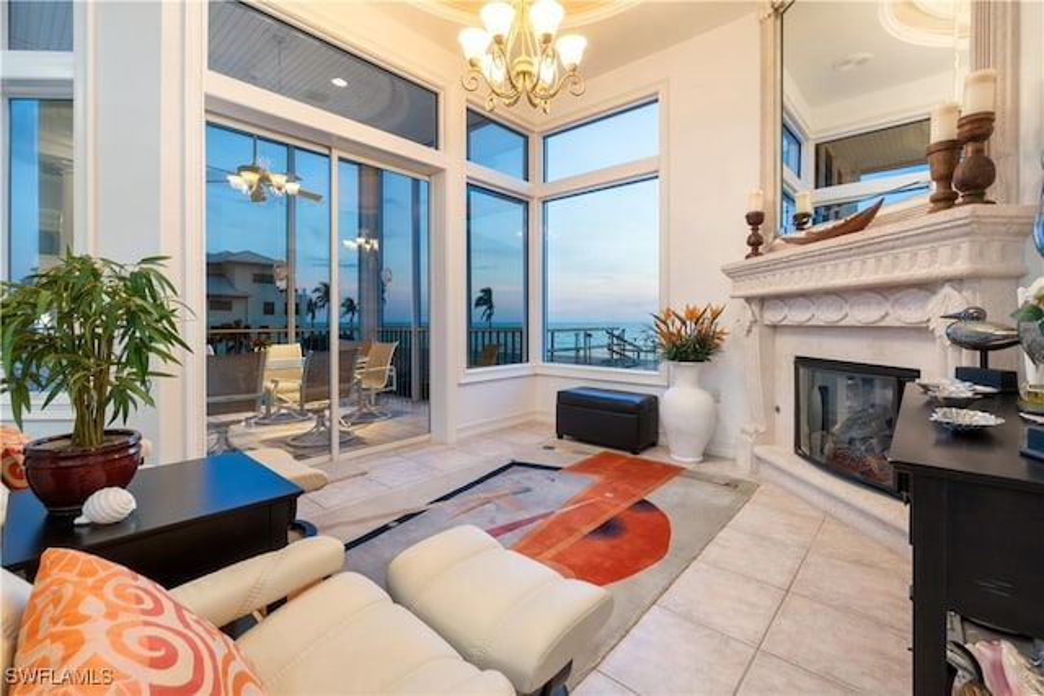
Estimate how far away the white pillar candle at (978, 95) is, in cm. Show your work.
Edges: (980, 69), (980, 113)
True span: about 17.7 cm
Apparent span = 113 - 69 = 44 px
Focal length: about 430 px
Distance from the camera = focal length * true span / apparent span = 430 * 17.7 / 44 = 173.0 cm
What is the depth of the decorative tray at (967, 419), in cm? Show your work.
Edges: (930, 415), (1003, 422)
True span: about 17.8 cm
Apparent span = sqrt((1003 - 930)^2 + (422 - 415)^2) = 73 px
Distance from the camera = focal length * true span / apparent span = 430 * 17.8 / 73 = 104.8 cm
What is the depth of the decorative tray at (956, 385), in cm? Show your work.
Edges: (916, 384), (997, 388)
True span: about 26.3 cm
Apparent span = sqrt((997 - 916)^2 + (388 - 384)^2) = 81 px
Distance from the camera = focal length * true span / apparent span = 430 * 26.3 / 81 = 139.6 cm
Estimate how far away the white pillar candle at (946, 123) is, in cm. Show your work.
Edges: (945, 103), (945, 141)
True span: about 17.1 cm
Apparent span = 141 - 103 = 38 px
Distance from the camera = focal length * true span / apparent span = 430 * 17.1 / 38 = 193.5 cm
